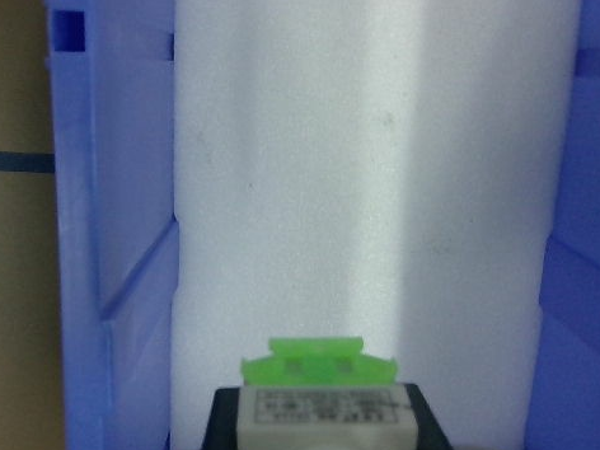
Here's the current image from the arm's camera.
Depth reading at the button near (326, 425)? Somewhere near 134 mm.
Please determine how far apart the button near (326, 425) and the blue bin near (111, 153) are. Straight line: 107 mm.
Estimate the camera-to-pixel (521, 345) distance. The camera is 323 mm from pixel (521, 345).
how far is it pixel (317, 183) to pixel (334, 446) Roughly 179 mm in a straight line.
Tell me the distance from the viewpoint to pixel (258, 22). 276 mm, roughly.
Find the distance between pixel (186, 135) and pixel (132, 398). I'd say 127 mm.
